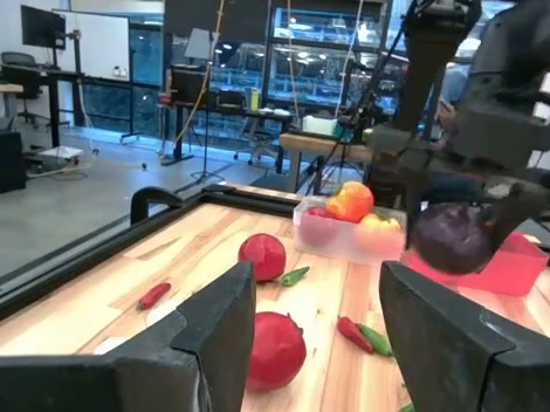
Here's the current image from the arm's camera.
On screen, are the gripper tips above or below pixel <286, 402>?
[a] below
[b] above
b
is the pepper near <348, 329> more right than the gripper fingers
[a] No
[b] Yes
b
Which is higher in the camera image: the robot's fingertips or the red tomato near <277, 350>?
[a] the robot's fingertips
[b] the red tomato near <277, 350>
a
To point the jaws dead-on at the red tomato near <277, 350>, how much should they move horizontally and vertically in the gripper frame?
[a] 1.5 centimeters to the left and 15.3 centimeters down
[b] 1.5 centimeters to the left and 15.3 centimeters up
a
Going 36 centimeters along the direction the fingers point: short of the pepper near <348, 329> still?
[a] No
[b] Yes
a
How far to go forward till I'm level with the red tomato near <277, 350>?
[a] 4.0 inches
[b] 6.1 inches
b
